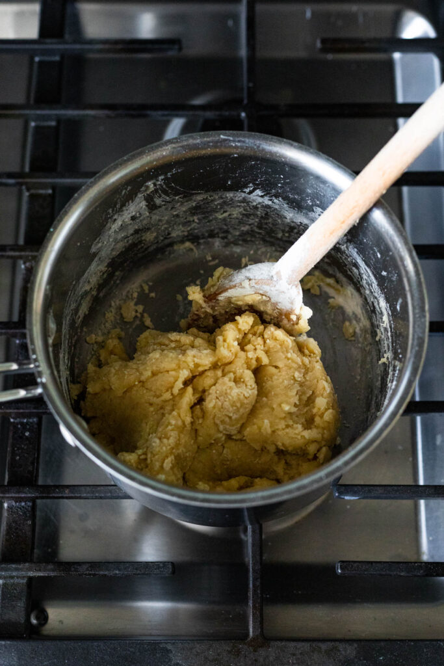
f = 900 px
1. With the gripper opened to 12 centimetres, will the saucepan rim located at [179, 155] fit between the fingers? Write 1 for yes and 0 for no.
0
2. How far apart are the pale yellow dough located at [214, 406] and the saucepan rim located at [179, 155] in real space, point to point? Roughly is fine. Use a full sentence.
The real-world distance between the pale yellow dough located at [214, 406] and the saucepan rim located at [179, 155] is approximately 13 centimetres.
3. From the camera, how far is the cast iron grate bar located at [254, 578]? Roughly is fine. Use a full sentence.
Along the camera's viewing axis, the cast iron grate bar located at [254, 578] is 45 centimetres out.
